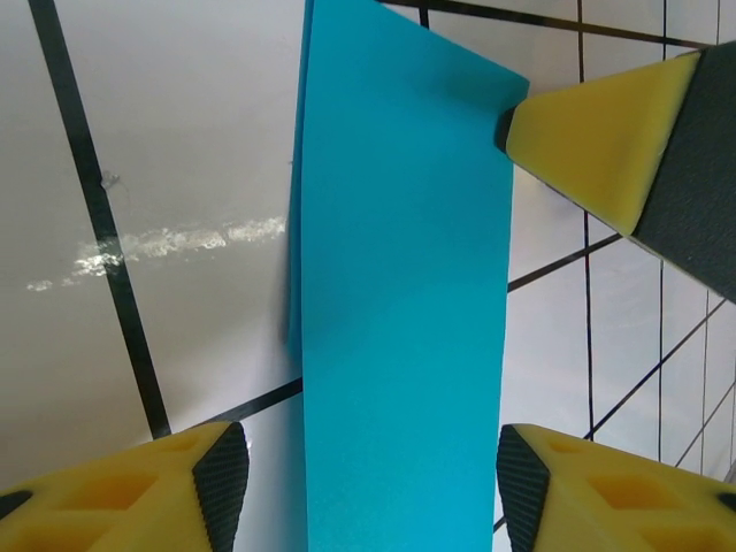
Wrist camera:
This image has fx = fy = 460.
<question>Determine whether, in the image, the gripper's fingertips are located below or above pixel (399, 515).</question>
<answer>above</answer>
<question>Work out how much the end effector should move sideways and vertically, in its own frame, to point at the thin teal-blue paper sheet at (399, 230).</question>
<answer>0.8 centimetres to the right / 2.4 centimetres up</answer>
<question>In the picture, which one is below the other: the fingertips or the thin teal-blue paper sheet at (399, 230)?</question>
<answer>the fingertips</answer>
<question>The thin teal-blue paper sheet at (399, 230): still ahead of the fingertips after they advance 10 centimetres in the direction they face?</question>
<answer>no</answer>
